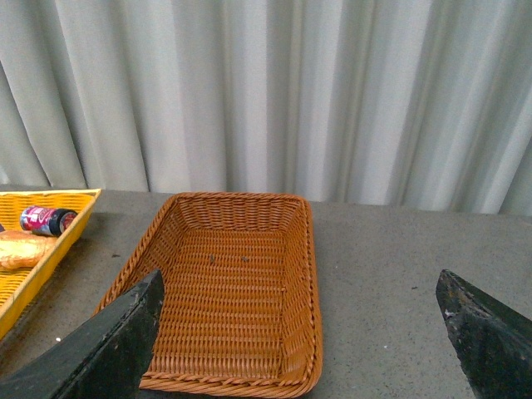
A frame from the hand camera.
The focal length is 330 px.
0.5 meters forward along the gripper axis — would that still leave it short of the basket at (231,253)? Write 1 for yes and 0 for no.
0
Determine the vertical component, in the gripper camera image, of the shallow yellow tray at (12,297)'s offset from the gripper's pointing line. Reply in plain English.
In the gripper's frame, the shallow yellow tray at (12,297)'s up/down displacement from the approach line is 0.214 meters down.
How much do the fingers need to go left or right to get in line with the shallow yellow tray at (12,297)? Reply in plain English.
Centering the tool tip on the shallow yellow tray at (12,297) calls for a sideways translation of 0.303 meters left.
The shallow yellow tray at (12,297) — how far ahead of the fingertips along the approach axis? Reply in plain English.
The forward distance from the fingertips along the gripper's axis to the shallow yellow tray at (12,297) is 0.197 meters.
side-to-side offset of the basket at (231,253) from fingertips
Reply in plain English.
For the fingers to line up with the basket at (231,253), the hand should shift 0.065 meters left.
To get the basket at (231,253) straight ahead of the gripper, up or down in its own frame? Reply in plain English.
In the gripper frame, the vertical direction toward the basket at (231,253) is down.
